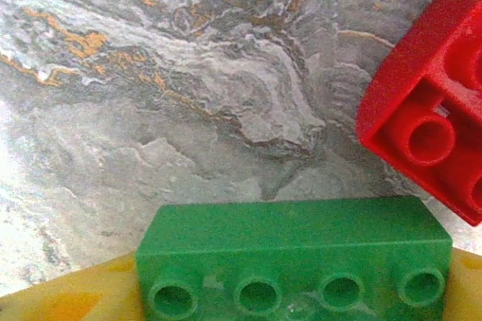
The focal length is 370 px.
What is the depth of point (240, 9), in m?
0.077
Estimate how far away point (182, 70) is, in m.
0.080
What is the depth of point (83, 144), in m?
0.083
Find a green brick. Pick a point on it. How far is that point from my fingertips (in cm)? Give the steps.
Where the fingertips would meet: at (293, 270), depth ~ 9.3 cm
Green brick: at (342, 276), depth ~ 7.5 cm
Ahead = object depth - fingertip depth = 7.5 - 9.3 = -1.8 cm
Right of the fingertips ~ 1.0 cm
Down from the fingertips ~ -0.5 cm
Straight-line distance = sqrt(ahead**2 + right**2 + down**2) = sqrt((-1.8)**2 + 1.0**2 + (-0.5)**2) = 2.1 cm
